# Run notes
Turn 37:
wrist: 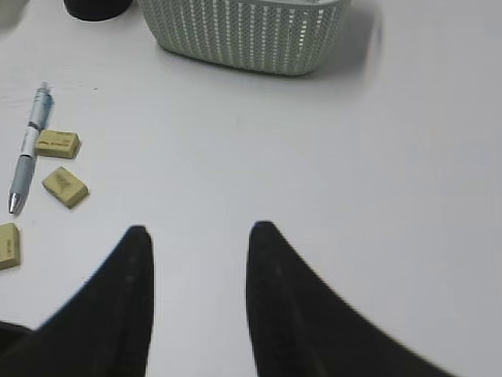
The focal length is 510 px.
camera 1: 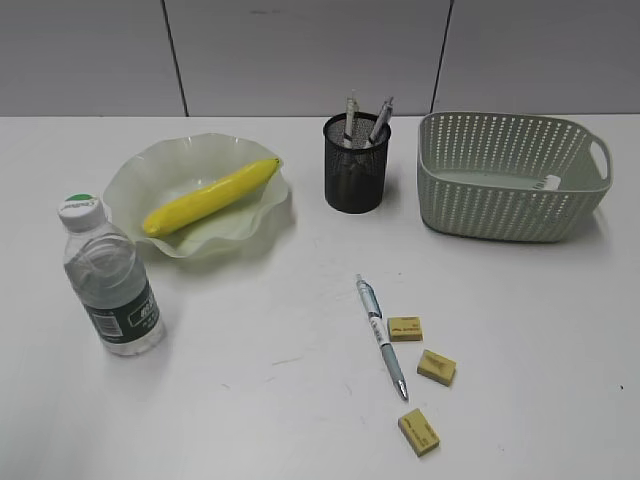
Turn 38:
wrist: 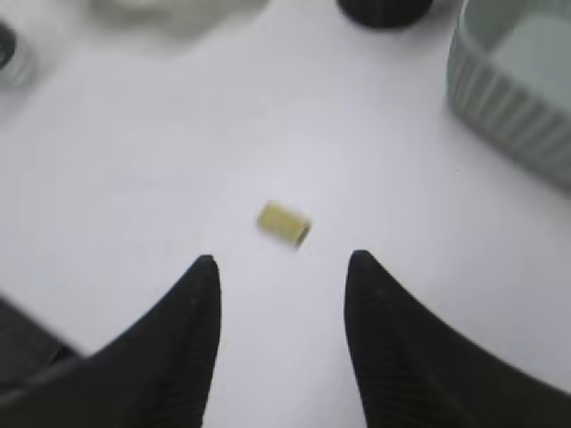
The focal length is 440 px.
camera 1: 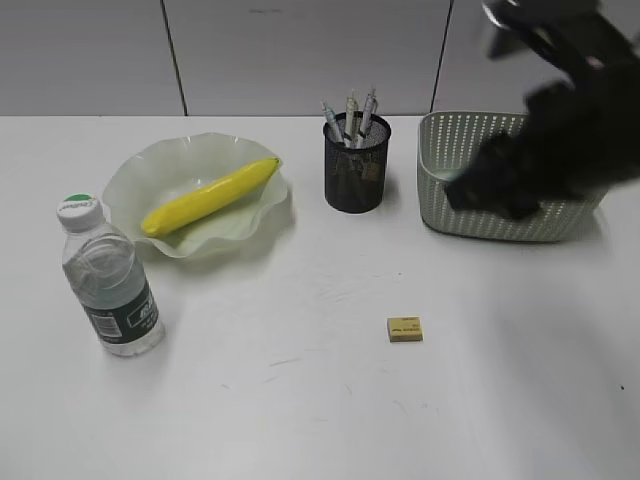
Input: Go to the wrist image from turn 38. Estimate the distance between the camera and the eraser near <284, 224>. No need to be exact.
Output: 308 millimetres
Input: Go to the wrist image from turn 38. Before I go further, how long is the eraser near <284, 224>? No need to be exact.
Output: 37 millimetres
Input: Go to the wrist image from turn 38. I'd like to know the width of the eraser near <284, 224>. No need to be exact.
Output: 22 millimetres
